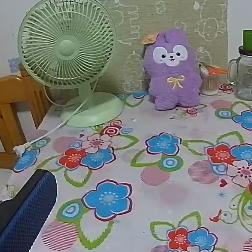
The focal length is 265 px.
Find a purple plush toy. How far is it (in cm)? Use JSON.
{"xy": [172, 70], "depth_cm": 67.5}
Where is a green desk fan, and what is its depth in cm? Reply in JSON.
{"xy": [72, 58], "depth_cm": 52.0}
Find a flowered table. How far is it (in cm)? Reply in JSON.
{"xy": [127, 209], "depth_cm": 38.8}
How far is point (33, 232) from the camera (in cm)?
8.3
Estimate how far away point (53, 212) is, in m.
0.377
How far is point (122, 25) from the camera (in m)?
0.732
